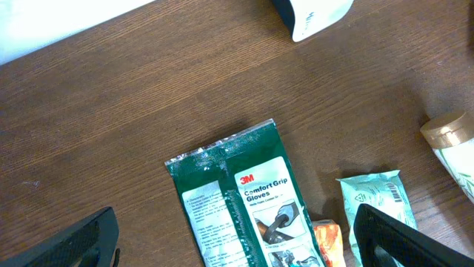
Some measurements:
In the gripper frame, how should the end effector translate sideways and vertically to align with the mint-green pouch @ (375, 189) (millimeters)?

Go 159 millimeters right and 106 millimeters down.

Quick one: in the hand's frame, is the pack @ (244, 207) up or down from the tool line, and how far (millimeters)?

It's 121 millimeters down in the gripper's frame.

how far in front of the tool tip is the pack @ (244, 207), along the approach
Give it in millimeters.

137 millimeters more.

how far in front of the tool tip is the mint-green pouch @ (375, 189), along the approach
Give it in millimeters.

Approximately 148 millimeters.

